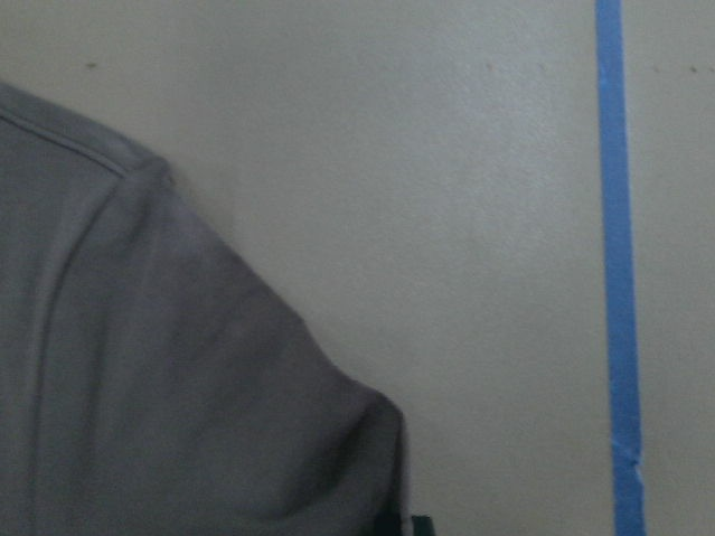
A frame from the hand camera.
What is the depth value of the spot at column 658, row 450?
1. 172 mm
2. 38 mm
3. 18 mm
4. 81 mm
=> 1
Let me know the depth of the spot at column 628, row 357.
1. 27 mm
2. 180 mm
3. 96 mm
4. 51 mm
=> 2
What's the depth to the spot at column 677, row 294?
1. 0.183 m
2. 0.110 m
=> 1
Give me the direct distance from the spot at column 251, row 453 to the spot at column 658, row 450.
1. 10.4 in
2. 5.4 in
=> 2
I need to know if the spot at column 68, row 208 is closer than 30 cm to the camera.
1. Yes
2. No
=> 1
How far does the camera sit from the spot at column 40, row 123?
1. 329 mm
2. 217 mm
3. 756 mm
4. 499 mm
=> 2
